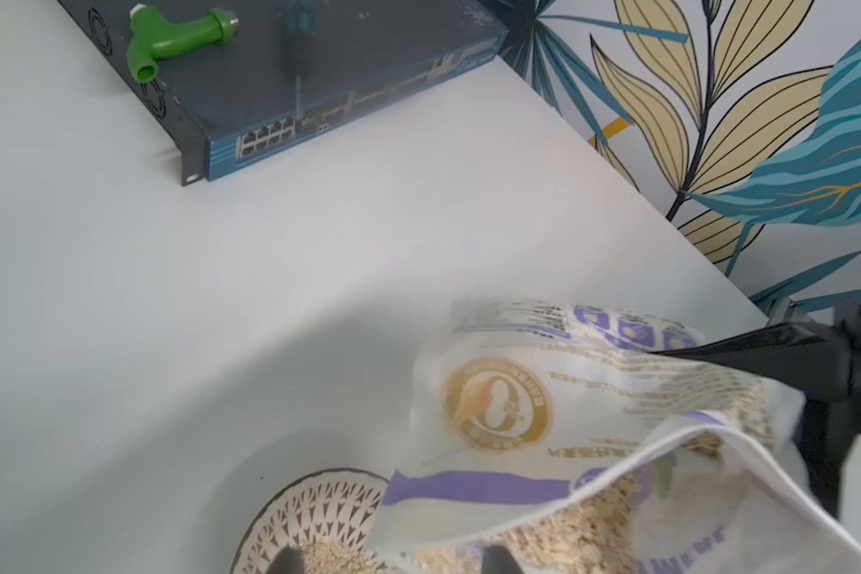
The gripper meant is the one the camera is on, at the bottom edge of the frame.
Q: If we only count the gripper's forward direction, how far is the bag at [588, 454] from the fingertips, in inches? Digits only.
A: 2.4
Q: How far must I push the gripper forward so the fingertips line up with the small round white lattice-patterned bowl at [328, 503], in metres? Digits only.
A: 0.142
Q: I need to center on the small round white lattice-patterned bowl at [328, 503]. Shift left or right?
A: left
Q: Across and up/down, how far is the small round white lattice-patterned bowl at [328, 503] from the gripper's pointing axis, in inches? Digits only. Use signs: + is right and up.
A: (-1.4, -5.9)
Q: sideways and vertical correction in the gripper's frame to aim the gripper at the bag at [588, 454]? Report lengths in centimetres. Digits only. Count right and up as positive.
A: (6.5, -3.3)
